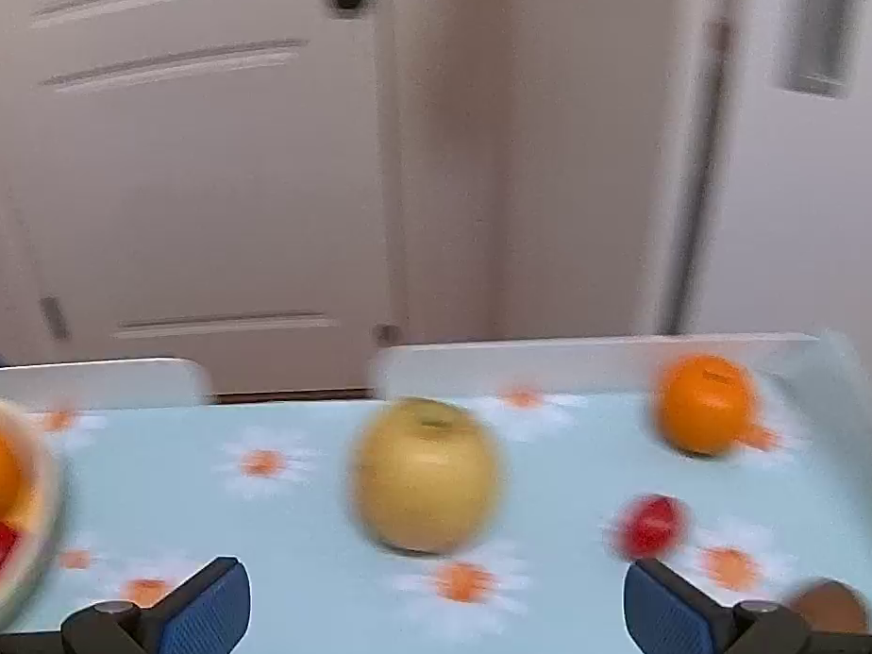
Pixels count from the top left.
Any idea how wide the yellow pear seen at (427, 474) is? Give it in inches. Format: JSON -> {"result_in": 2.8}
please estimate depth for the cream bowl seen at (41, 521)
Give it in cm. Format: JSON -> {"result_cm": 31.2}
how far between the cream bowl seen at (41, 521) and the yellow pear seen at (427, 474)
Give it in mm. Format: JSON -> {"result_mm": 196}
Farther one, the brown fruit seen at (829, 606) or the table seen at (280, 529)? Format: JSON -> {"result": "table"}
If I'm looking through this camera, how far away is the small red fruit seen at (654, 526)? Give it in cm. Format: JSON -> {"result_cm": 31.9}
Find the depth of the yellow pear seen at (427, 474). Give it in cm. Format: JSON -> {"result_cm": 31.1}
